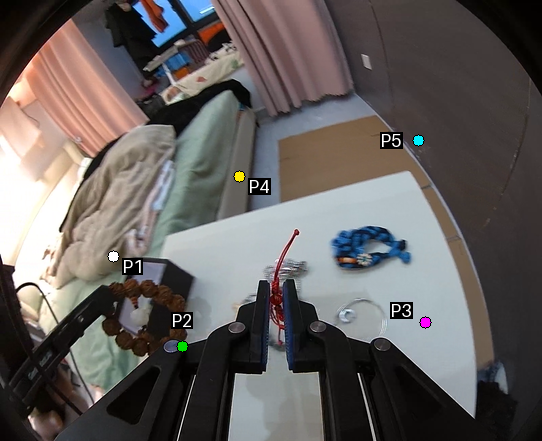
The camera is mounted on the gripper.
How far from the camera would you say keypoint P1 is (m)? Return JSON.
{"result_m": 0.380}
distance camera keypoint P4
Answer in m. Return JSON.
{"result_m": 0.865}
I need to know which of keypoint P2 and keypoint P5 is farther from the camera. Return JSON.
{"result": "keypoint P5"}
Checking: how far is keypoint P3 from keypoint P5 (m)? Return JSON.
{"result_m": 0.883}
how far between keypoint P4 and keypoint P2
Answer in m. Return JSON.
{"result_m": 0.855}
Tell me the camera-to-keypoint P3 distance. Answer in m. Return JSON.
{"result_m": 0.148}
